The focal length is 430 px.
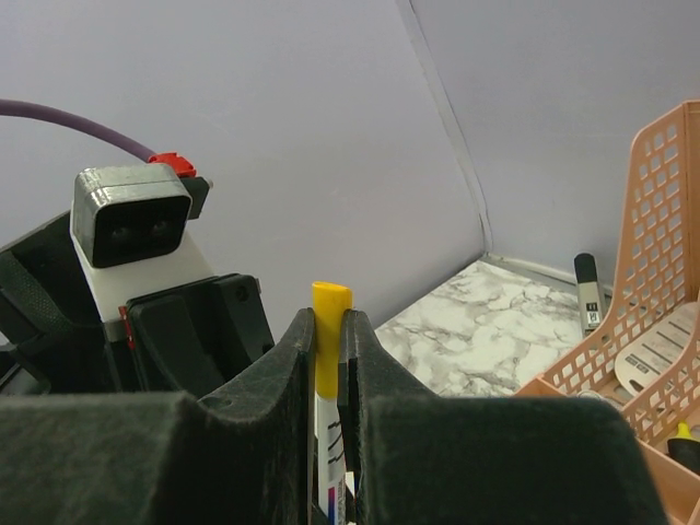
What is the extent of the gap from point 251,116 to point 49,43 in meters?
0.254

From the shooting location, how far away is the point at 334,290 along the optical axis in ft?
0.457

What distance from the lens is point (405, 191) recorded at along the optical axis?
77.7cm

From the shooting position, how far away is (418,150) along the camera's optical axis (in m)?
0.767

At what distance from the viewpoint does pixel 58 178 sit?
1.815 feet

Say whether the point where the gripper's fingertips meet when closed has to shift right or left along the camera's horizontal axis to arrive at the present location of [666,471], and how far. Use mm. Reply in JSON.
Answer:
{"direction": "right", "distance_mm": 255}

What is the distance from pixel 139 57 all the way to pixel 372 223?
42.6 cm

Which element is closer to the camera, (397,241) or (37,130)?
(37,130)

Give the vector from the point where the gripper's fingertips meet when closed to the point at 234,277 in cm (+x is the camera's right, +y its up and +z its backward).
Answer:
(-5.2, 1.2, -6.8)

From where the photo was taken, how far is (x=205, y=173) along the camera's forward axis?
63.2 cm

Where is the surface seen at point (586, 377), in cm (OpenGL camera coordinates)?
(26.3, -12.7, -47.8)

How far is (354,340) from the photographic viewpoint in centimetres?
10.9

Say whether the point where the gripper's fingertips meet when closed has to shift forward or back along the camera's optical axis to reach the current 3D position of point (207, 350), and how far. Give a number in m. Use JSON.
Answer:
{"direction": "forward", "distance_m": 0.058}

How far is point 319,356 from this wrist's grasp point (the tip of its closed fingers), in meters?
0.050

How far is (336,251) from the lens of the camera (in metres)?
0.751

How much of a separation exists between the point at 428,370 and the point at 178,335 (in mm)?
511

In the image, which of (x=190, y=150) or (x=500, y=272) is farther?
(x=500, y=272)

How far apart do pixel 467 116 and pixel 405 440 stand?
0.771 meters

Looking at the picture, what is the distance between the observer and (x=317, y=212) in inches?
28.32

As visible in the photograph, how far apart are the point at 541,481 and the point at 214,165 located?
2.169 feet

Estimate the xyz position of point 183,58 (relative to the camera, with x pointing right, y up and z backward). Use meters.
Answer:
(-0.230, 0.281, -0.583)

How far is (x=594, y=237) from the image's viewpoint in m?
0.626

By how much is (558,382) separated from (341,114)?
0.498 meters

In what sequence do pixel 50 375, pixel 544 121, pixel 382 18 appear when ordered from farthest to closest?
pixel 382 18
pixel 544 121
pixel 50 375

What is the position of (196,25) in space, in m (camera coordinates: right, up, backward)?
(-0.212, 0.325, -0.580)

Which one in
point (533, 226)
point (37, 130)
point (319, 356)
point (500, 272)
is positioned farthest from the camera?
point (500, 272)

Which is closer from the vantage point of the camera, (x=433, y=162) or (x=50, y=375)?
(x=50, y=375)
